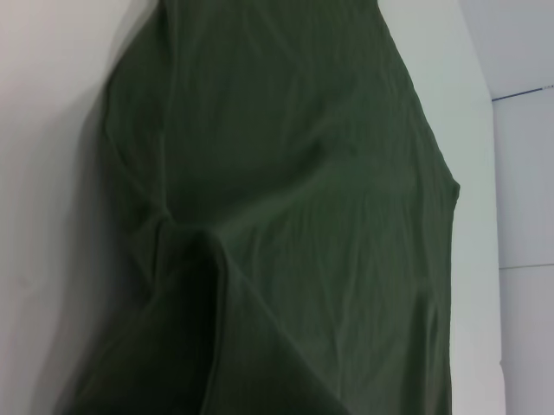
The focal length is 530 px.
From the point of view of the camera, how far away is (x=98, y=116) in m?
0.212

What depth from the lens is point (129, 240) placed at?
216 mm

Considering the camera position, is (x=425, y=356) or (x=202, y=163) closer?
(x=202, y=163)

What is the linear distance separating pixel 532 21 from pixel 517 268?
0.437 m

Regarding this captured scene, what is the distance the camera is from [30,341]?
0.175 m

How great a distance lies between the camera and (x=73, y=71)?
8.07 inches

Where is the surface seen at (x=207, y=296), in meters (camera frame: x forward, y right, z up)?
(0.220, -0.027, -0.036)

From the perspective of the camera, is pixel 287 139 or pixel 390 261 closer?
pixel 287 139

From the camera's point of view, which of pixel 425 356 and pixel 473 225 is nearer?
pixel 425 356

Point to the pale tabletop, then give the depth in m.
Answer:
[52,130], 0.193 m

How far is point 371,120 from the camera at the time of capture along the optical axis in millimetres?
476

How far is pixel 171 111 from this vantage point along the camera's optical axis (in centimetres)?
24.5

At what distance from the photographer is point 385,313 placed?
0.441 m

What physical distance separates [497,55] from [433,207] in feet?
1.815

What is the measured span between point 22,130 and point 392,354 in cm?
34.8

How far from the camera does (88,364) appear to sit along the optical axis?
0.632ft

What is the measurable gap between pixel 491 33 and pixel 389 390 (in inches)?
30.89

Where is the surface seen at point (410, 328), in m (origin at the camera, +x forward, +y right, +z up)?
(0.486, 0.128, -0.109)
